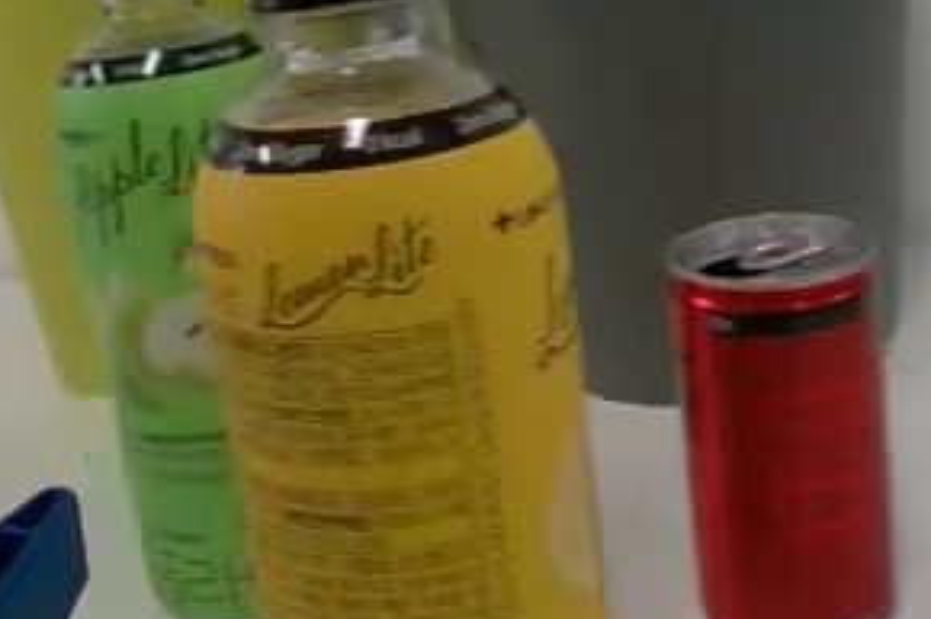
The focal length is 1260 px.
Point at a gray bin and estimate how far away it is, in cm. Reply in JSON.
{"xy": [711, 20], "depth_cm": 42.9}
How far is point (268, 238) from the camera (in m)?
0.192
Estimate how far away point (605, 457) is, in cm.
44.3
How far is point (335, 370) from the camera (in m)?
0.194
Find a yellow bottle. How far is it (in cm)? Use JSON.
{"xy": [418, 466], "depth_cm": 19.8}
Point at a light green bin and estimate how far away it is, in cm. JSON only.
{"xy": [20, 46], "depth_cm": 49.3}
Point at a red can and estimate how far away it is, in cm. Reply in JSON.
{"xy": [784, 431], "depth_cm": 30.2}
